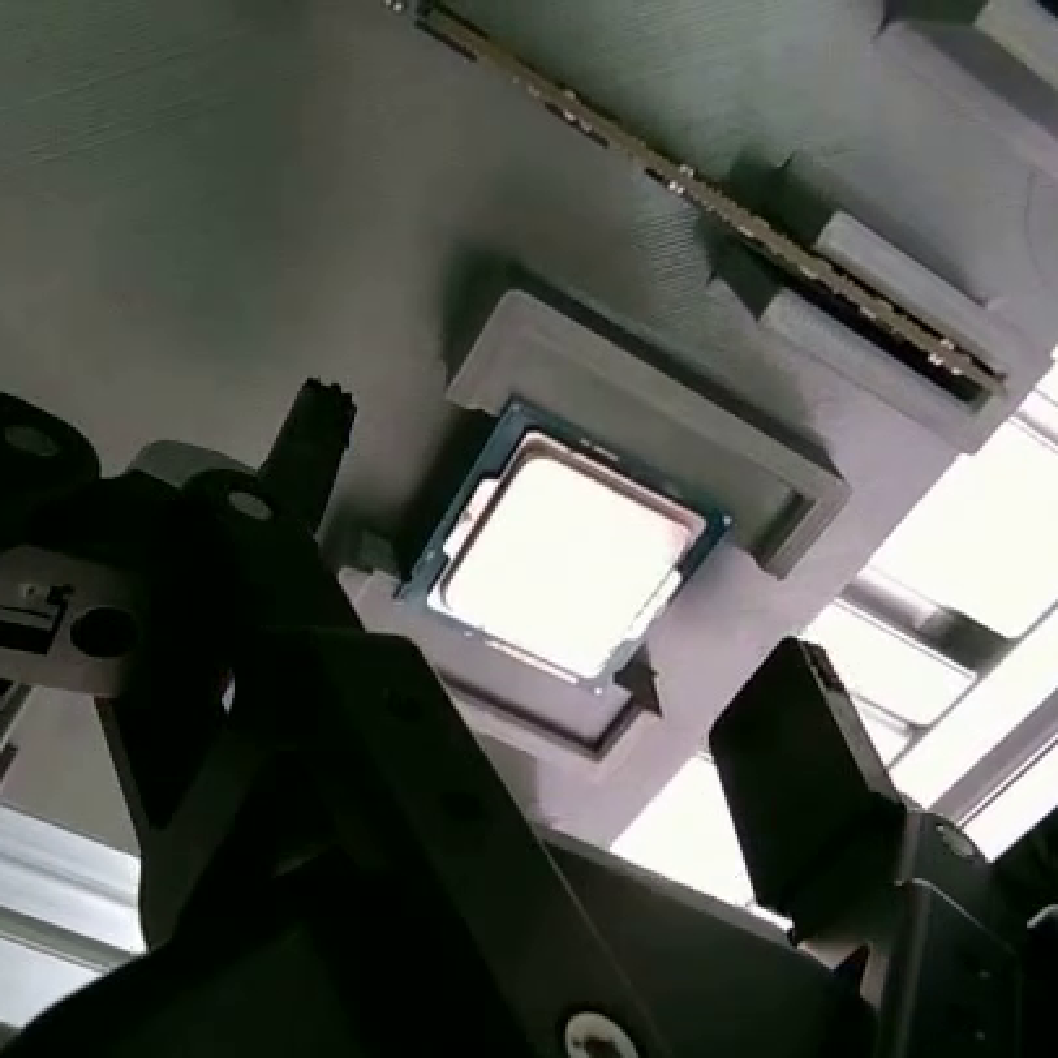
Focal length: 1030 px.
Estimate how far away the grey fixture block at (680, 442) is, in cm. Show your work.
True span ≈ 5.8 cm
Edge pixels: (477, 333), (829, 522)
Apparent span = √((829 − 477)² + (522 − 333)²) = 400 px
Depth = focal length × true span ÷ apparent span = 1030 × 5.8 ÷ 400 = 14.9 cm
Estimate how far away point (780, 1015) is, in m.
0.083
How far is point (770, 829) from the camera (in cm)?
13.5
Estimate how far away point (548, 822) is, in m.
0.198
